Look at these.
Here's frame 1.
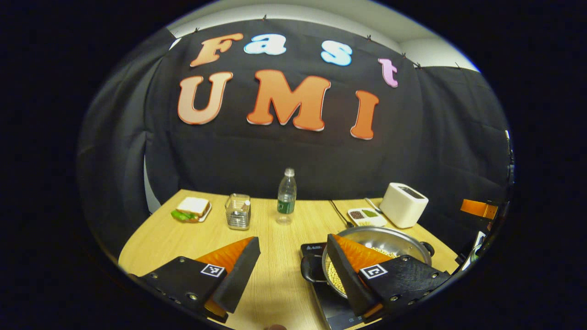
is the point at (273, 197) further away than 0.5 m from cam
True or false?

true

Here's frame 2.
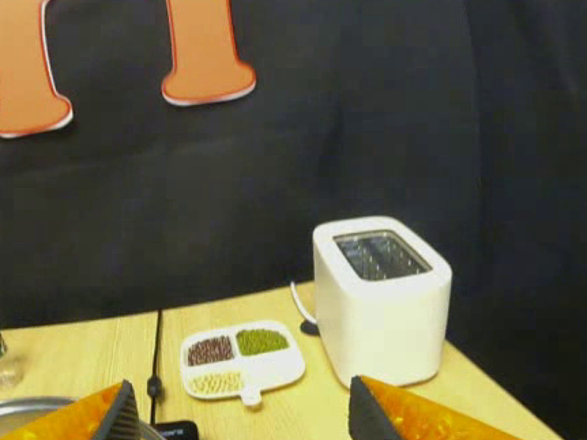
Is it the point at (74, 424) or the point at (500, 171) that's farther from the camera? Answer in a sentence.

My answer is the point at (500, 171).

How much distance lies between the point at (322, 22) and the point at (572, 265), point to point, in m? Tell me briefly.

Around 0.728 m, point to point.

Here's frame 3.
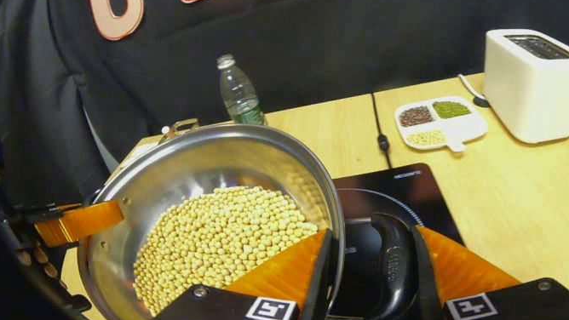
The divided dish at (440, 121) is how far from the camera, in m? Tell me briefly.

Somewhere near 0.439 m.

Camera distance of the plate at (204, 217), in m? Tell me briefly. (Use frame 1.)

Depth: 0.433 m.

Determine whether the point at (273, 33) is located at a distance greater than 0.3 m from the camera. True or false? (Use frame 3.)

true

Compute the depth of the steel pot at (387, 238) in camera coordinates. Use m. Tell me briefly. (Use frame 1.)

0.304 m, roughly.

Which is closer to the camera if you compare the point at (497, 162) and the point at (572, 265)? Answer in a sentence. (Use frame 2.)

I'd say the point at (572, 265).

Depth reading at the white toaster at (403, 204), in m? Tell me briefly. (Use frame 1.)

Roughly 0.439 m from the viewpoint.

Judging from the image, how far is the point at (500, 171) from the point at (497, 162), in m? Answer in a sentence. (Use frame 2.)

I get 0.021 m.

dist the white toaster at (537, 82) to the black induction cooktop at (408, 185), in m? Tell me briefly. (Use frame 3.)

Roughly 0.249 m.

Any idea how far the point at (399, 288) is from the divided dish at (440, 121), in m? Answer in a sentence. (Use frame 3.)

It comes to 0.437 m.

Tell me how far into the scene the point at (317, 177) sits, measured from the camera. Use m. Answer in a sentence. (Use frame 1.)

It's roughly 0.772 m from the lens.

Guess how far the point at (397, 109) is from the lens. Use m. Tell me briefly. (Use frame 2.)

Roughly 0.821 m.

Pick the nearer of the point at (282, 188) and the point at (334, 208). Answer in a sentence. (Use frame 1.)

The point at (282, 188) is closer to the camera.

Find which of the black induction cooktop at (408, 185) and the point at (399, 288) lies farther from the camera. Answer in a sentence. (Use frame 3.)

I think the black induction cooktop at (408, 185).

